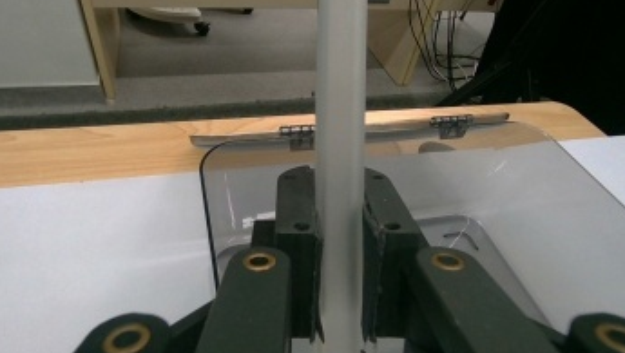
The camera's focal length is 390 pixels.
<question>Estimate how far from the lens the slab at (339, 124) is. Roughly is fine.</question>
<answer>9 cm</answer>
<question>Guess how far pixel (192, 158) is from the lens. Roughly is fine.</question>
<answer>37 cm</answer>
<question>please estimate depth for pixel (537, 31)
Roughly is fine.</question>
<answer>120 cm</answer>
<question>What distance separates pixel (430, 22) from the slab at (339, 124)? Roughly is fine.</question>
<answer>159 cm</answer>
<question>Estimate the camera's range to pixel (479, 219). Roughly is fine.</question>
<answer>34 cm</answer>
<question>Estimate the real-world distance between pixel (355, 346) and pixel (471, 62). Roughly is fine.</question>
<answer>192 cm</answer>
<question>How far is pixel (609, 49) away from pixel (192, 158)? Roughly is fine.</question>
<answer>140 cm</answer>
